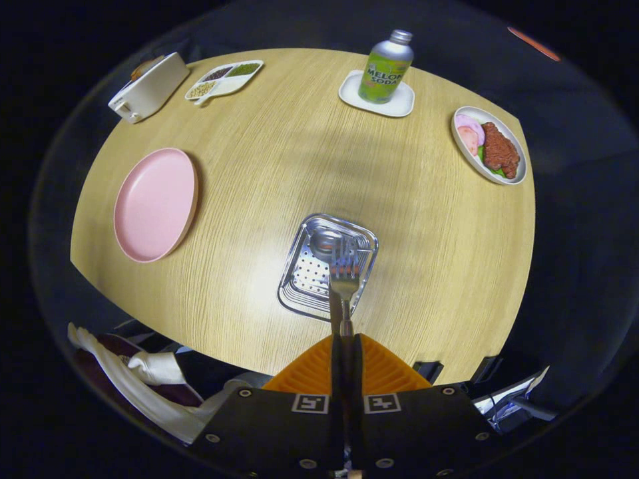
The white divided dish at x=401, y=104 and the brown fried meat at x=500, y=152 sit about 8 inches from each other.
